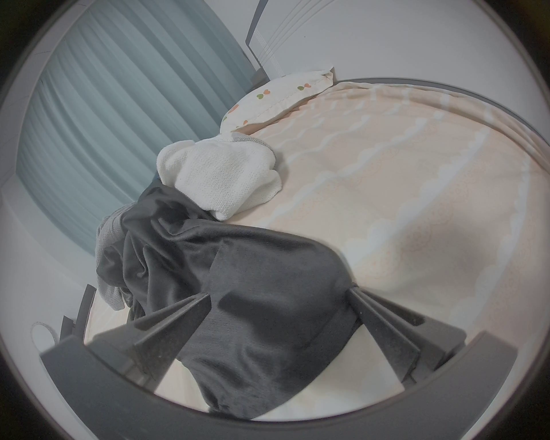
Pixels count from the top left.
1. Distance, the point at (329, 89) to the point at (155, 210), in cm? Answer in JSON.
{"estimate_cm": 53.0}
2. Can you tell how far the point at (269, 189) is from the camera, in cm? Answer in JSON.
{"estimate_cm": 17.1}
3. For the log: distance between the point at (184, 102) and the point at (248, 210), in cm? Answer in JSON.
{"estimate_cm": 138.6}
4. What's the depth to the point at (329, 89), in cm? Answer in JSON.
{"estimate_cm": 34.0}
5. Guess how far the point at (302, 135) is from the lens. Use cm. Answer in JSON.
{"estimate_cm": 24.7}
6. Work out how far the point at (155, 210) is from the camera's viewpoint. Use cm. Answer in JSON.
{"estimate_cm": 16.7}
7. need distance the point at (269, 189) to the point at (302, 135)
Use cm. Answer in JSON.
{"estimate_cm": 15.2}
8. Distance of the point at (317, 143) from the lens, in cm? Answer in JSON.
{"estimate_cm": 20.8}
